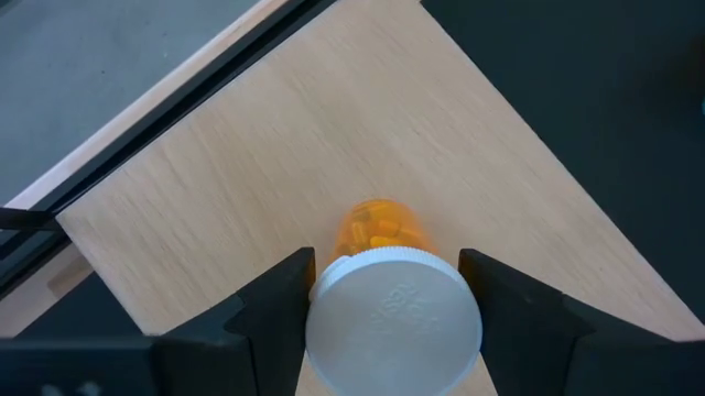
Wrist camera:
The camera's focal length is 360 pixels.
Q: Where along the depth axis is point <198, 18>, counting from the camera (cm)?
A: 111.6 centimetres
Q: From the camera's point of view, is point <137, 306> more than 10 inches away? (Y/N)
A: N
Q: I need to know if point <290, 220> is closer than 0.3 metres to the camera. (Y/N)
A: Y
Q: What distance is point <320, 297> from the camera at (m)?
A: 0.080 metres
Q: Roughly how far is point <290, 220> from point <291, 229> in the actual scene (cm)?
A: 0.4 centimetres
